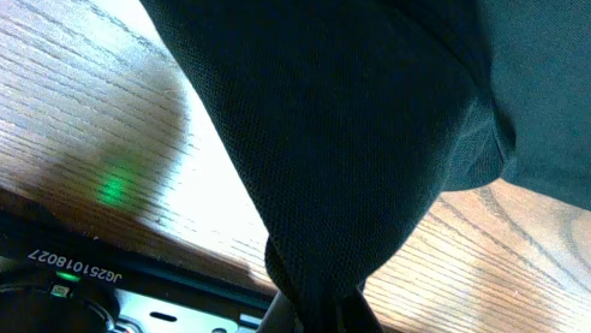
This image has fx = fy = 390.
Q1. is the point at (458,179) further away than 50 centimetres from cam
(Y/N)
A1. N

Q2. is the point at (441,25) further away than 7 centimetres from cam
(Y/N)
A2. Y

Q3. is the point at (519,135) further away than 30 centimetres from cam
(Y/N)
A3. N

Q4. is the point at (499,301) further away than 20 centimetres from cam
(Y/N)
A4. Y

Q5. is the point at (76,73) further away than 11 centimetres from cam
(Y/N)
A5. Y

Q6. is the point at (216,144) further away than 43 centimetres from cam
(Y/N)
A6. N

